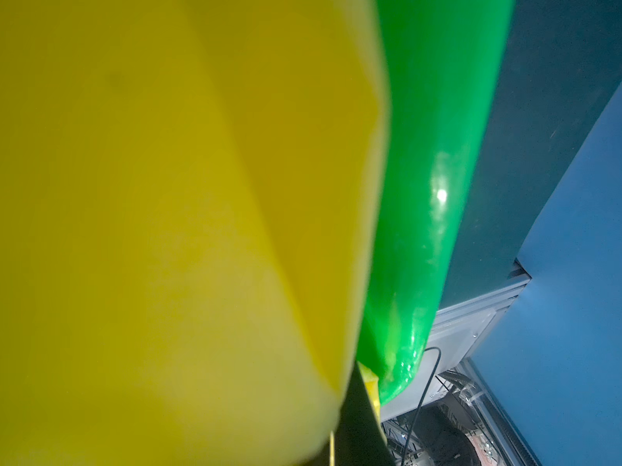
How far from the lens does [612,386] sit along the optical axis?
12.12 inches

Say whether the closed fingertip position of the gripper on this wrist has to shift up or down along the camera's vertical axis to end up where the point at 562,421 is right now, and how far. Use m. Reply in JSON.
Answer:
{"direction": "down", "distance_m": 0.214}

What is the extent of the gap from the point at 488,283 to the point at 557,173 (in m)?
0.154

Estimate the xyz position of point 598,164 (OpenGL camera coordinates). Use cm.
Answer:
(30.3, 6.8, -26.4)

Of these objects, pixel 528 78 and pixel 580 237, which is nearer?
pixel 528 78

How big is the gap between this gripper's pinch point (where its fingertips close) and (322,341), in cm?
1.6

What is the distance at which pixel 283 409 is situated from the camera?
72 millimetres

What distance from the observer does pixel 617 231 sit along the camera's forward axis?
0.266 meters

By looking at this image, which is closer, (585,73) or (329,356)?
(329,356)

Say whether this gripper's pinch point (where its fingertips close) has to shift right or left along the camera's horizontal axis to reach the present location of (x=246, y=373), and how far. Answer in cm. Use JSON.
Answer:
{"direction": "left", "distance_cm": 2.8}

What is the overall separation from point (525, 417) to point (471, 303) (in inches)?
10.63

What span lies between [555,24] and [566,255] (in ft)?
0.957

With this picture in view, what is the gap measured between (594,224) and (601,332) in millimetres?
127

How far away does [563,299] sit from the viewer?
0.340m

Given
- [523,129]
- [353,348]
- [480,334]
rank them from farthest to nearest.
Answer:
1. [480,334]
2. [523,129]
3. [353,348]

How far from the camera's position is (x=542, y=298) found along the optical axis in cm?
36.5

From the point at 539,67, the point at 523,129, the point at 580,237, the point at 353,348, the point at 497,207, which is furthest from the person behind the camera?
the point at 580,237

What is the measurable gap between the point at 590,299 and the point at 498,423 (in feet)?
1.050

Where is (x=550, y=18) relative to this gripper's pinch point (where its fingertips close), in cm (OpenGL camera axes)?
(12.3, 15.9, -4.1)

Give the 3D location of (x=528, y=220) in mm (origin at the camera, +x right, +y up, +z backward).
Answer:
(224, 12, -263)

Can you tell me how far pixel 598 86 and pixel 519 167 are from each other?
0.214 feet

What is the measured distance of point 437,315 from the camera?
355 mm

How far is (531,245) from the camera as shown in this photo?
358 millimetres

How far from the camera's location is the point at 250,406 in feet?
0.259

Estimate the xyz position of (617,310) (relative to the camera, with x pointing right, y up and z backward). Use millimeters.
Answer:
(346, -81, -285)

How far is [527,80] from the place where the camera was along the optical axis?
15.7 centimetres

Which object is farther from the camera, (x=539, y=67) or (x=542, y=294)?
(x=542, y=294)
